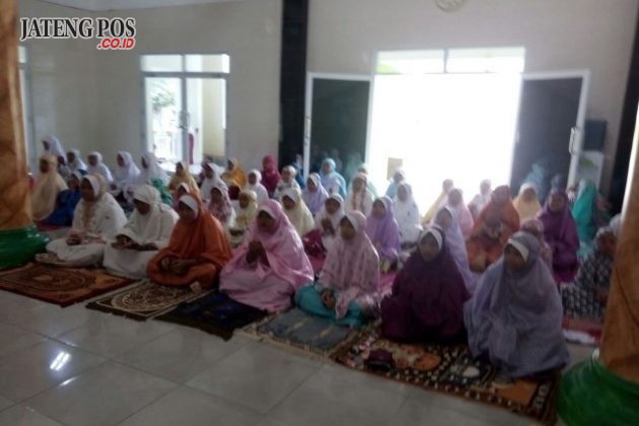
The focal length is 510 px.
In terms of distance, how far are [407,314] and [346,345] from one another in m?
0.43

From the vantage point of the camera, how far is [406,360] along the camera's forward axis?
2877mm

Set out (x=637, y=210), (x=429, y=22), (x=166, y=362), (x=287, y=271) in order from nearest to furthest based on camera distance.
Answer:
(x=637, y=210) → (x=166, y=362) → (x=287, y=271) → (x=429, y=22)

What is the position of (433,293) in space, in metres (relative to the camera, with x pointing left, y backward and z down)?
(-0.70, -3.14, 0.50)

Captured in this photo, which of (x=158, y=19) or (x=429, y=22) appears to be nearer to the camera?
(x=429, y=22)

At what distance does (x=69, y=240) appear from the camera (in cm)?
447

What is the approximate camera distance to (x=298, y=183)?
743 cm

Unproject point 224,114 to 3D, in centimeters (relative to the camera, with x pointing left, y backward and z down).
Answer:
(164, -881, -171)

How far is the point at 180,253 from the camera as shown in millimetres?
4066

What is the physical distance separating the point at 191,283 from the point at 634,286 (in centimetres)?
292

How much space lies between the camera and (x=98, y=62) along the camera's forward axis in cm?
980

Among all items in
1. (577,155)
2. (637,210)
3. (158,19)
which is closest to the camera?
(637,210)

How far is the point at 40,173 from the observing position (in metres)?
6.38

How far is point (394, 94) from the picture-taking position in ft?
29.7

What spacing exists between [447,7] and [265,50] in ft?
9.55

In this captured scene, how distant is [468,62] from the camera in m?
8.64

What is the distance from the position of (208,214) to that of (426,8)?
448 centimetres

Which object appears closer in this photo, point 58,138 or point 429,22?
point 429,22

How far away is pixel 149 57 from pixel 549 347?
28.8ft

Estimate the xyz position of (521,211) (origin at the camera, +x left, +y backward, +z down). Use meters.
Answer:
(-2.25, -5.67, -0.02)

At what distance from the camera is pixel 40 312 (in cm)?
338

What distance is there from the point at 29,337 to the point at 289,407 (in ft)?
5.58

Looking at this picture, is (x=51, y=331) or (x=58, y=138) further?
(x=58, y=138)
